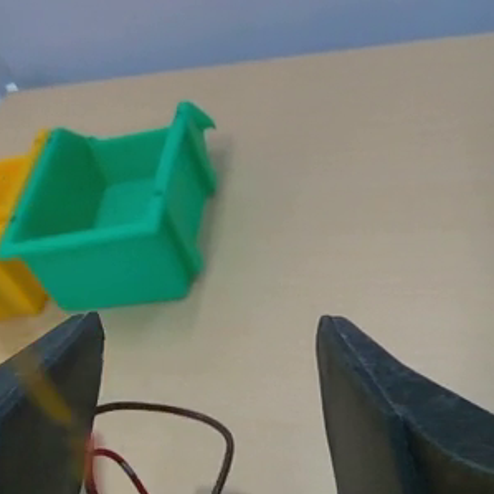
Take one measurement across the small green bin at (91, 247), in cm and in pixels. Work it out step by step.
True size ≈ 15.5 cm
Opposite edges: (10, 222), (208, 197)
Size in the image = √((208 - 10)² + (222 - 197)²) = 200 px
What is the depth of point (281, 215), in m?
0.495
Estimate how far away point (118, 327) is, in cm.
46.6
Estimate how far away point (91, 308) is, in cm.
48.3
